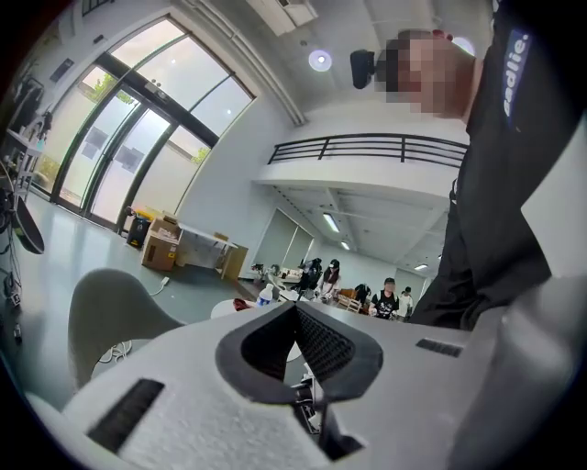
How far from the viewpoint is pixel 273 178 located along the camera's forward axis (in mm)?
2779

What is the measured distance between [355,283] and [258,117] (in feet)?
23.570

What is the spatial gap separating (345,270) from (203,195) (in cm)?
636.4

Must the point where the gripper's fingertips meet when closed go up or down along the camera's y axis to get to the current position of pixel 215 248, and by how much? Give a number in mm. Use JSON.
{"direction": "down", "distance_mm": 234}

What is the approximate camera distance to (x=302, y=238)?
5.915 metres

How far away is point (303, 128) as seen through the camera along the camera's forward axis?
3391mm

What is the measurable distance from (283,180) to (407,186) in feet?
6.872

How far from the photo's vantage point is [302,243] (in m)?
6.035

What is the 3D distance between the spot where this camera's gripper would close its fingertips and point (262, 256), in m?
4.484

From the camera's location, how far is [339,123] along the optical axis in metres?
2.691

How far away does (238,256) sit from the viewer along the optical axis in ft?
11.562

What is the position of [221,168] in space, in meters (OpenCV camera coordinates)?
(-1.536, -1.422, 2.607)

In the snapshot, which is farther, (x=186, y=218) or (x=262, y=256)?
(x=262, y=256)

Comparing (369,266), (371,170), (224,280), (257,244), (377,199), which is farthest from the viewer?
(369,266)

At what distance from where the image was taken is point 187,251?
226.9 centimetres

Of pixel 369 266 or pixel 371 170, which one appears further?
pixel 369 266

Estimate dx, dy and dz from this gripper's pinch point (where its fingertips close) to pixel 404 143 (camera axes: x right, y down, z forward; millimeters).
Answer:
(1813, -1557, 1561)

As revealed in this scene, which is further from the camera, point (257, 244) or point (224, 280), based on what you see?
point (257, 244)

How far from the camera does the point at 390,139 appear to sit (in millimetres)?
1902

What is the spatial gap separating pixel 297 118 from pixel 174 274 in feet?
15.644

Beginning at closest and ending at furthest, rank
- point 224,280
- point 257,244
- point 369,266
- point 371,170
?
point 371,170 < point 224,280 < point 257,244 < point 369,266

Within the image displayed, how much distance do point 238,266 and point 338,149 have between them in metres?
3.659

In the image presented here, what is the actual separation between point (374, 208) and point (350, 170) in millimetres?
1179

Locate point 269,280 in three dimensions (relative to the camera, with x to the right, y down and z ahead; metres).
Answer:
(-0.708, 1.339, 3.917)

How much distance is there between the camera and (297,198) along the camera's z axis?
13.327ft

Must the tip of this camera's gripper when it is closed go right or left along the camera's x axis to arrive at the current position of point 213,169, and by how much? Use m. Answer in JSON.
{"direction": "left", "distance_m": 1.668}

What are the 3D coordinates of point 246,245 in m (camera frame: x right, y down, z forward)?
(-1.304, 0.298, 3.719)
